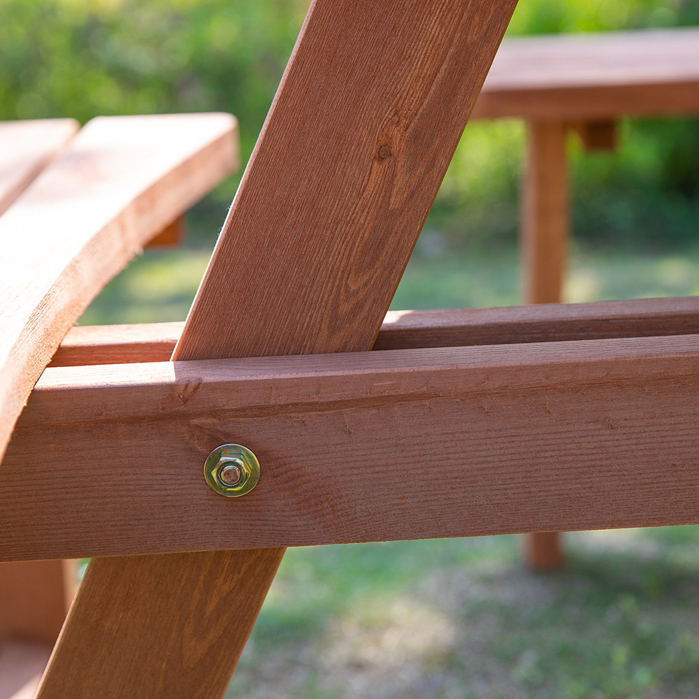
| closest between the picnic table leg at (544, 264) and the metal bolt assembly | the metal bolt assembly |
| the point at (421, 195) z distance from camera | 20.5 in |
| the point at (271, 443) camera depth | 20.2 in |
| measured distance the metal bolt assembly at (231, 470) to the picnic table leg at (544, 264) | 26.2 in |
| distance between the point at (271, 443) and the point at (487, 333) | 4.3 in |
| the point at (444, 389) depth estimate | 20.2 in |
